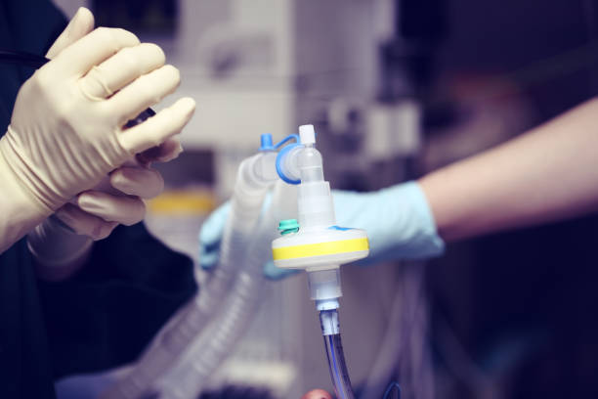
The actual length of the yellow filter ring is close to 67mm.
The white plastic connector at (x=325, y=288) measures 22mm across.
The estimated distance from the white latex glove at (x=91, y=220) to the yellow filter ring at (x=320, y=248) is 198mm.
